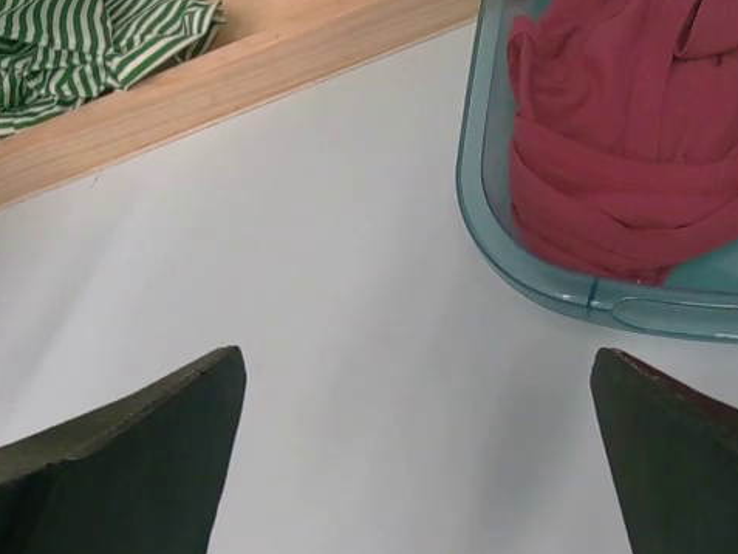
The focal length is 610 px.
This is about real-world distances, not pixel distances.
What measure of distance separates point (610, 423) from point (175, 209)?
412 mm

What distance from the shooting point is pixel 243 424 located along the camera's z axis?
395 mm

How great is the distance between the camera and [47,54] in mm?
472

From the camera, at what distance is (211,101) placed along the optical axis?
1.567 ft

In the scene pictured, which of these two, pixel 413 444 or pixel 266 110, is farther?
pixel 266 110

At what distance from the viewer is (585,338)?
341 mm

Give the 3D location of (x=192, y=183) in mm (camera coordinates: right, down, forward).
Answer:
(-136, -72, 484)

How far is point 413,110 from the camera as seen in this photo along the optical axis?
1.446 ft

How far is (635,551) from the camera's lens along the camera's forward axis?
0.386 ft

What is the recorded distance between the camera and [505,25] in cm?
35.0

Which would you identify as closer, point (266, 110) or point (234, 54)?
point (234, 54)

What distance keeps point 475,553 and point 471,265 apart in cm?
17.0

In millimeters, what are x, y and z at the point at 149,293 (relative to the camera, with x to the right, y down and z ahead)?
(-161, 12, 460)

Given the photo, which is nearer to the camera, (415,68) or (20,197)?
(415,68)

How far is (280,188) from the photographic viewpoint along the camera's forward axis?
0.46m

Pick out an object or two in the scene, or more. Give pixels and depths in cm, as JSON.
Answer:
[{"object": "bin", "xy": [692, 318], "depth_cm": 25.5}]

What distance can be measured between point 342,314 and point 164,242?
163 millimetres

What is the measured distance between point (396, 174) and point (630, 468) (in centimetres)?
32.8
